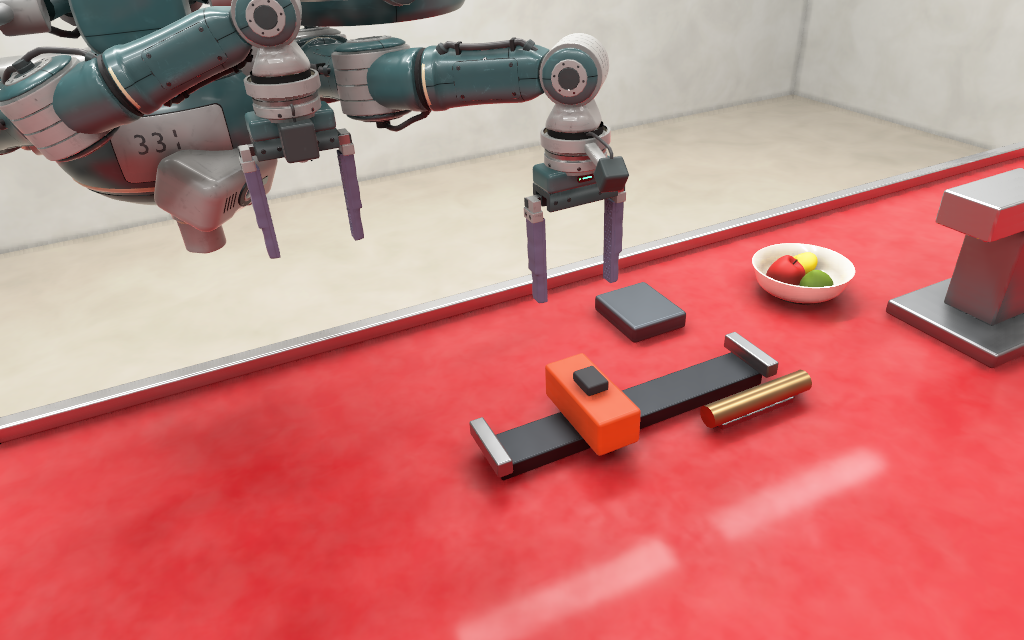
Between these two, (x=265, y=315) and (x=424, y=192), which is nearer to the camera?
(x=265, y=315)

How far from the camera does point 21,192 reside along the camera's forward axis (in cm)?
345.3

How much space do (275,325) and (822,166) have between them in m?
3.12

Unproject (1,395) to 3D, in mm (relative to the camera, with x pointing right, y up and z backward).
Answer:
(-1837, -272, -2496)

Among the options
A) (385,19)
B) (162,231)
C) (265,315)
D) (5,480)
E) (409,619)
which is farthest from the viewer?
(162,231)

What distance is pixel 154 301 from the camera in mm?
3032

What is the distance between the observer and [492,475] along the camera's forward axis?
2.786 feet

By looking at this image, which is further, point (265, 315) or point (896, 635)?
point (265, 315)

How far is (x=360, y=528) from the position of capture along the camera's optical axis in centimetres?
78.9

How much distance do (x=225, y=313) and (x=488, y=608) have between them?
2533mm

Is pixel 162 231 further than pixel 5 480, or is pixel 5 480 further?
pixel 162 231

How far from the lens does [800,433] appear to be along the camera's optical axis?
2.901 feet

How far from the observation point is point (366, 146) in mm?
4084

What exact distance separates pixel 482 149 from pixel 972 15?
2.93 m

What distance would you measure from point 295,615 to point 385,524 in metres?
0.14

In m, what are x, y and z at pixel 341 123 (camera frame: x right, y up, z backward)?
(-0.974, 1.122, -3.961)

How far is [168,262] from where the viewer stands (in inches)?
132.14

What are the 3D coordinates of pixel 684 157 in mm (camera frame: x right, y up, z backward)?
(1054, 992, -4235)

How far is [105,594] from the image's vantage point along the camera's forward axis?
0.73 metres

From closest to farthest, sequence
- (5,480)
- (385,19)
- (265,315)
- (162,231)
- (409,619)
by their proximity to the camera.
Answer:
1. (409,619)
2. (385,19)
3. (5,480)
4. (265,315)
5. (162,231)

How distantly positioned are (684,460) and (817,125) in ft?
14.58

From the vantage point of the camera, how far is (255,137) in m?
0.67

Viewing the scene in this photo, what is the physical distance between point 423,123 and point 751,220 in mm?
3132
